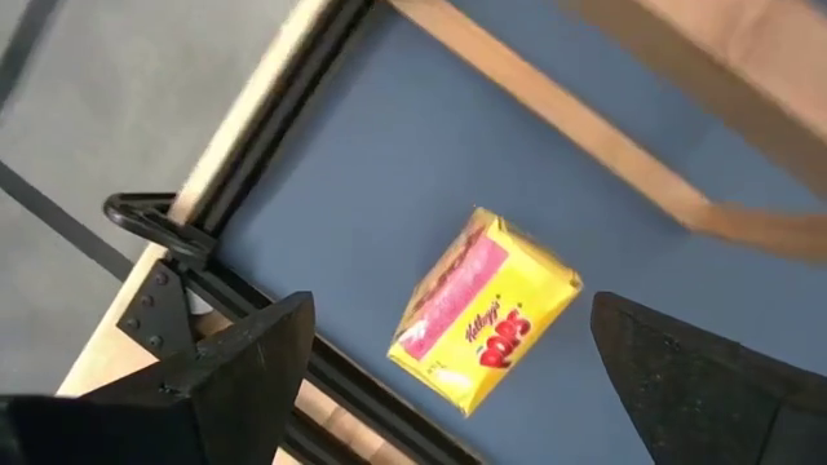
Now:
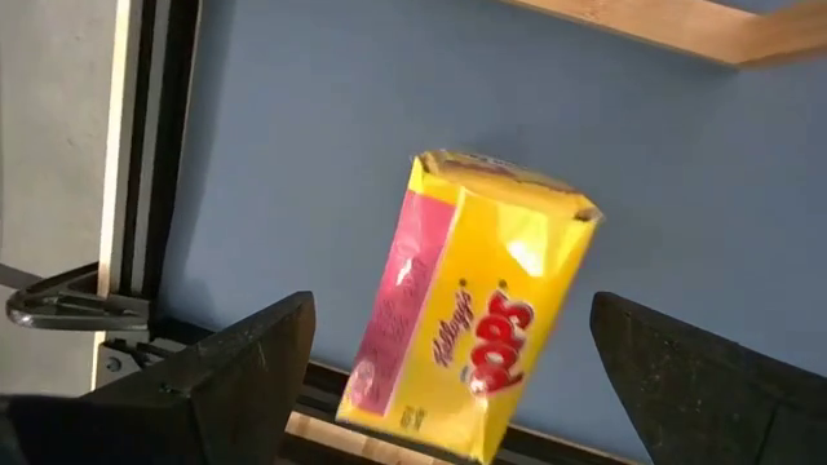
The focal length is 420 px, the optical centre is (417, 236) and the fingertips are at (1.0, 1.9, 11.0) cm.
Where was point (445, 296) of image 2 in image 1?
[485, 300]
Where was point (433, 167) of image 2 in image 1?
[504, 228]
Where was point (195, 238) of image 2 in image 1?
[268, 208]
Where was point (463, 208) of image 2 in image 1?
[513, 256]
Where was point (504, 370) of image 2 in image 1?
[502, 356]
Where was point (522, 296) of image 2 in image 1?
[528, 316]
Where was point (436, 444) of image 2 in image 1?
[442, 391]
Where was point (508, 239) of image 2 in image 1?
[531, 281]
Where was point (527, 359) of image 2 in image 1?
[519, 354]
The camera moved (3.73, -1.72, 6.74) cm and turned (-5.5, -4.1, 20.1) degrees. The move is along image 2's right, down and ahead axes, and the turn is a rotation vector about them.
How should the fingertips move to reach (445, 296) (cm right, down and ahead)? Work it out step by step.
Same point in image 1: (485, 300)
Lens distortion: small
Without the rotation = (485, 300) rotated by (5.5, 4.1, -20.1) degrees = (526, 228)
Shift in x = 526 - 445 = 81 px
Pixels from centre = 526 - 417 = 109 px
Depth = (focal length * move right - pixels from centre * move ahead) / shift = (420 * 3.73 - 109 * 6.74) / 81 = (1566.6 - 734.66) / 81 = 831.94 / 81 = 10.3 cm
Right of the camera = (x - centre x) * depth / focal length = (445 - 417) * 10.3 / 420 = 0.7 cm
Down from the camera = (y - centre y) * depth / focal length = (296 - 236) * 10.3 / 420 = 1.5 cm
Offset = (right, down, depth) - fingertips = (0.7, 1.5, 10.3) - (1.0, 1.9, 11.0) = (-0.3, -0.4, -0.7) cm
Between the fingers? yes
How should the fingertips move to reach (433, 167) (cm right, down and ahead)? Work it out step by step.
Same point in image 1: (504, 228)
Lens distortion: small
Without the rotation = (504, 228) rotated by (5.5, 4.1, -20.1) degrees = (521, 152)
Shift in x = 521 - 433 = 88 px
Pixels from centre = 521 - 417 = 104 px
Depth = (focal length * move right - pixels from centre * move ahead) / shift = (420 * 3.73 - 104 * 6.74) / 88 = (1566.6 - 700.96) / 88 = 865.64 / 88 = 9.8 cm
Right of the camera = (x - centre x) * depth / focal length = (433 - 417) * 9.8 / 420 = 0.4 cm
Down from the camera = (y - centre y) * depth / focal length = (167 - 236) * 9.8 / 420 = -1.6 cm
Offset = (right, down, depth) - fingertips = (0.4, -1.6, 9.8) - (1.0, 1.9, 11.0) = (-0.6, -3.5, -1.2) cm
Between the fingers? no
